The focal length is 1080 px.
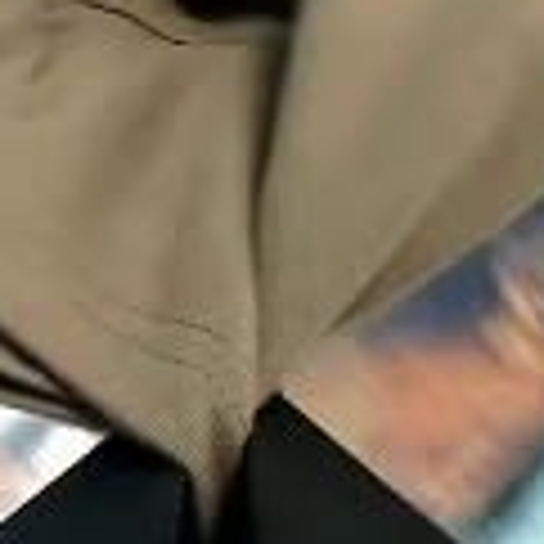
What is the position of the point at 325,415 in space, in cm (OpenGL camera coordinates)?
(3.1, -8.4, -63.4)

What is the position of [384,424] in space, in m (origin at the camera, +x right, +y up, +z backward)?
(0.066, -0.090, -0.641)

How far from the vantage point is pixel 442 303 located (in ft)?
2.277

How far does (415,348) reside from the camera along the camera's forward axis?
669mm

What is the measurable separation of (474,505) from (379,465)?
0.208ft

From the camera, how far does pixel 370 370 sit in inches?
25.58

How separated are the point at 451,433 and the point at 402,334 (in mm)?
66

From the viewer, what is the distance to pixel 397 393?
25.64 inches

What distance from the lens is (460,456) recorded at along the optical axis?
653 mm

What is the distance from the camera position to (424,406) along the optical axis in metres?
0.655

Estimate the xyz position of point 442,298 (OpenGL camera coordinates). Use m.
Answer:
(0.108, -0.017, -0.695)

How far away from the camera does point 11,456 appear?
0.558m

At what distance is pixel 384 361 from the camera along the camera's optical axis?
25.79 inches

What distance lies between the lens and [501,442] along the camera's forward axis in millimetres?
667
